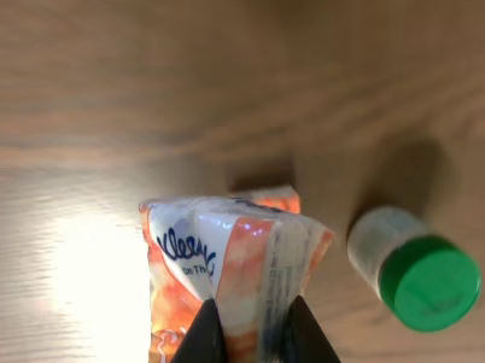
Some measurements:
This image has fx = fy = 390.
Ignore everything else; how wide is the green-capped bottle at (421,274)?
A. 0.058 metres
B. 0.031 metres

A

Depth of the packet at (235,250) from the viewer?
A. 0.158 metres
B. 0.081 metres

B

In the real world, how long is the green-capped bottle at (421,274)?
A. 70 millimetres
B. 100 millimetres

B

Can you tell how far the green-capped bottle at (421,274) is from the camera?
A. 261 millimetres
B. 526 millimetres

A

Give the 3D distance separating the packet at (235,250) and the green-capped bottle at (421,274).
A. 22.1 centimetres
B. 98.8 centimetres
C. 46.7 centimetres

A

